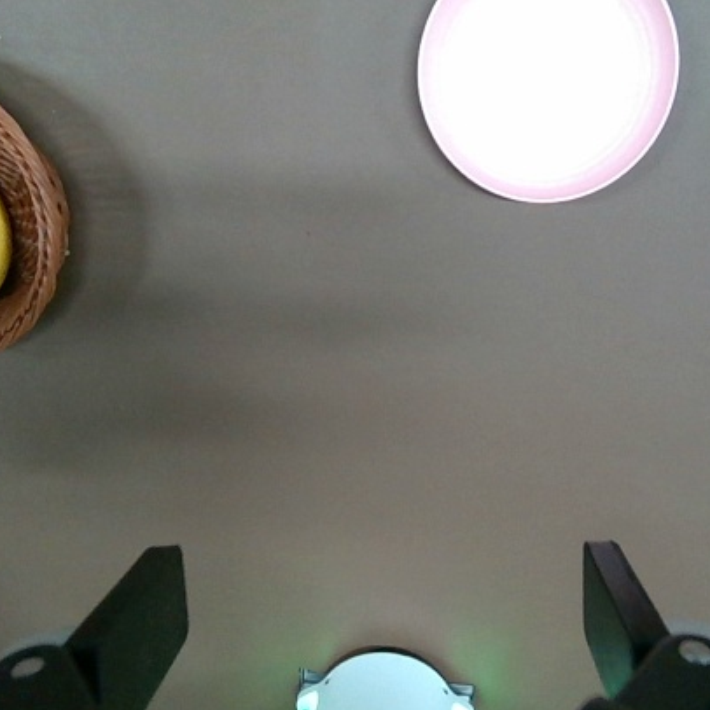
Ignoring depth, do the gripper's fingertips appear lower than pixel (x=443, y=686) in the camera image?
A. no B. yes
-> A. no
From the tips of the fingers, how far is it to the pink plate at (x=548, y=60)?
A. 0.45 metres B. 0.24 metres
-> A. 0.45 metres
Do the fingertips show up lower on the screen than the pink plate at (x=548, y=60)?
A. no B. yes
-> B. yes
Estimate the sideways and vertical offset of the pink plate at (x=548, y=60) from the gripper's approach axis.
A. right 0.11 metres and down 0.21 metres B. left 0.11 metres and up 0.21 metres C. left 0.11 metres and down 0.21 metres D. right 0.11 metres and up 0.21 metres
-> D. right 0.11 metres and up 0.21 metres
